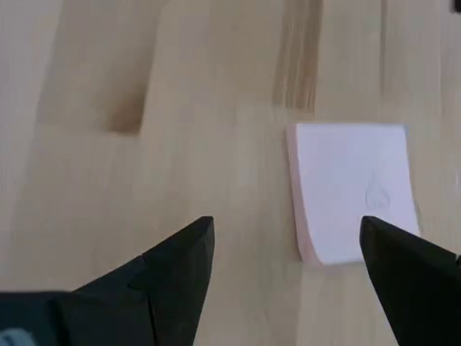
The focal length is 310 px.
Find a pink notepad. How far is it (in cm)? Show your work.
Position in the image: (348, 157)
Endpoints: (345, 124), (361, 261)
Apparent size = √((361 - 345)² + (261 - 124)²) = 138 px
Actual size ≈ 7.8 cm
Distance from the camera = focal length · actual size / apparent size = 310 · 7.8 / 138 = 17.5 cm
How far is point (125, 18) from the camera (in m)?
0.163
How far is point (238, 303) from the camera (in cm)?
16.1
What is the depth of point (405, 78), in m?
0.214
